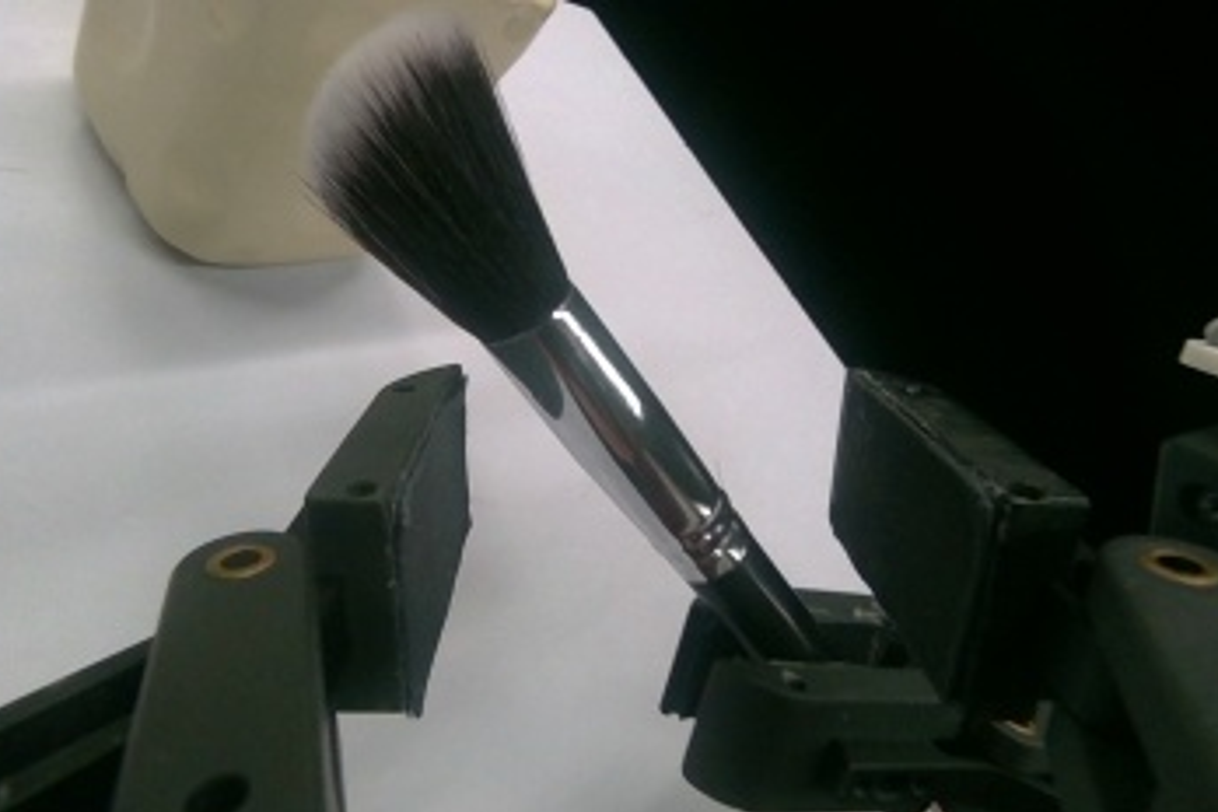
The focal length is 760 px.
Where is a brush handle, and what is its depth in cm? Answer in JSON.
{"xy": [565, 358], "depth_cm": 9.4}
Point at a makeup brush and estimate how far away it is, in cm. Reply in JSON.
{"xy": [421, 183], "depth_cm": 8.1}
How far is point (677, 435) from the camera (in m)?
0.104
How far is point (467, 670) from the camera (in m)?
0.206
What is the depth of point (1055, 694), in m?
0.072
